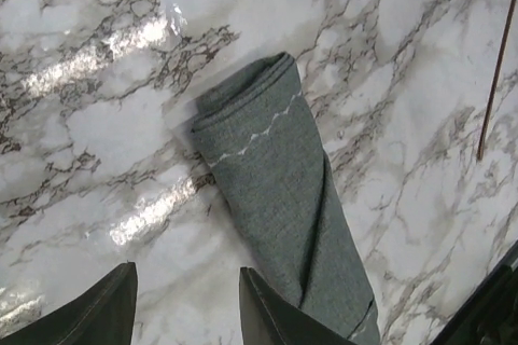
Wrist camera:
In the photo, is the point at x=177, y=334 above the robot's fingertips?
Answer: No.
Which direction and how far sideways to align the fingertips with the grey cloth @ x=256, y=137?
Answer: Taken left-right from the claw, the grey cloth is located 3.9 cm to the right.
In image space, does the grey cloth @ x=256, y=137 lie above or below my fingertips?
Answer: In the camera image, the grey cloth @ x=256, y=137 is above the fingertips.
